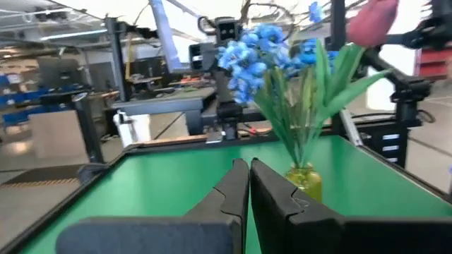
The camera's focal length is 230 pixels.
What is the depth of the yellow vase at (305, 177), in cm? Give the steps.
Actual span ≈ 5.8 cm
Endpoints: (292, 166), (321, 190)
Span in the image = √((321 − 292)² + (190 − 166)²) = 38 px
Distance from the camera = focal length × actual span / span in the image = 230 × 5.8 / 38 = 35.1 cm
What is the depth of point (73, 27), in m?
4.473
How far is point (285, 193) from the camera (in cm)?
7.1
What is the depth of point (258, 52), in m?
0.258
